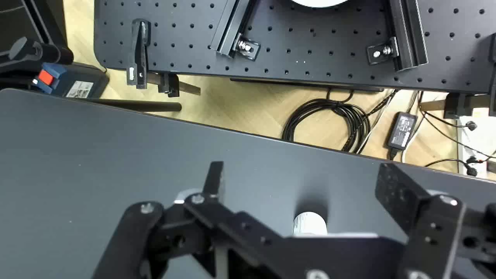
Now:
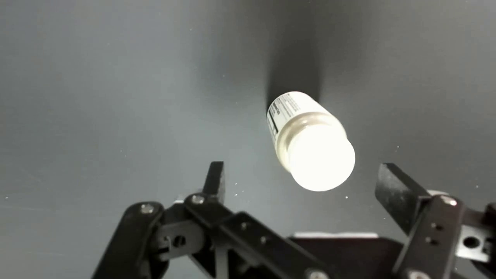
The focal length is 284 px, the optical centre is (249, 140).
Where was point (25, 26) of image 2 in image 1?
[174, 157]
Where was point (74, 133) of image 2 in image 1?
hidden
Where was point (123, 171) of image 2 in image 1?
hidden
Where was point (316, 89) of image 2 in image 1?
[325, 212]
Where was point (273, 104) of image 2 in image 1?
[297, 217]
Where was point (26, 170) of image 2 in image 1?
hidden
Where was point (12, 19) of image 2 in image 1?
[169, 153]
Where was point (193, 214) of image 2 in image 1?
on the gripper
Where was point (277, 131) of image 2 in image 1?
hidden
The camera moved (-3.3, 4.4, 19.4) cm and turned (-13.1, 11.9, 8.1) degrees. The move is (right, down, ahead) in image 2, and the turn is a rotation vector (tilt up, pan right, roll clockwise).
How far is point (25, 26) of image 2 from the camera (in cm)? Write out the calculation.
In image 1: (174, 157)
Lens distortion: small
With the camera's turn undone = (174, 157) rotated by (13.1, -11.9, -8.1) degrees = (104, 106)
Parallax in y = 106 - 26 = 80 px
Pixels from centre = 106 - 140 = -34 px
Depth = (focal length * move down - pixels from centre * move ahead) / parallax = (284 * 4.4 - (-34) * 19.4) / 80 = (1249.6 - (-659.6)) / 80 = 1909.2 / 80 = 23.9 cm
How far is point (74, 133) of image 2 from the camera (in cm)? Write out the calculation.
In image 1: hidden, so can't triangulate
Depth ≈ 27.4 cm
